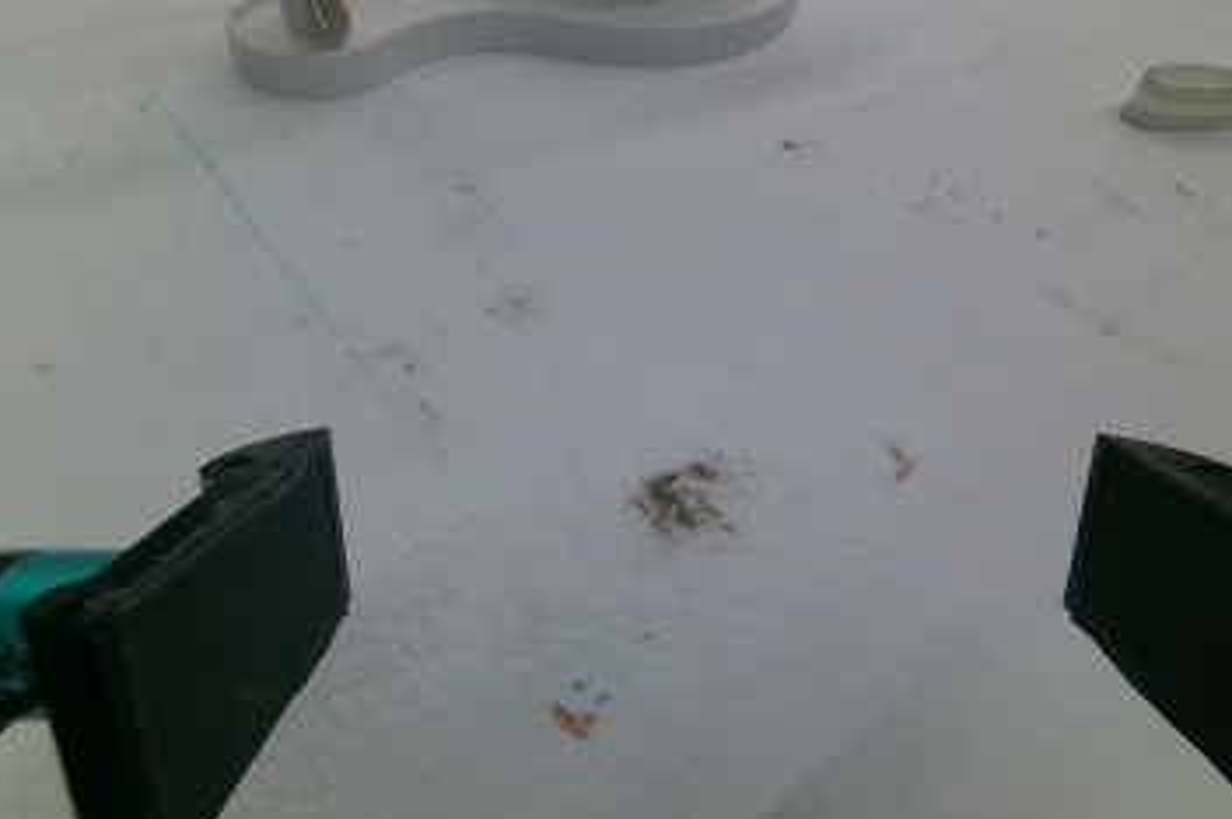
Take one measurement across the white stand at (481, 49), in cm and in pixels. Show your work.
Physical span ~ 19.4 cm
Edges: (232, 49), (750, 49)
Span in pixels = 750 - 232 = 518 px
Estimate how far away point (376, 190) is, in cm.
23.7
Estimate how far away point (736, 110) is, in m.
0.285
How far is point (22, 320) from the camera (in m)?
0.192
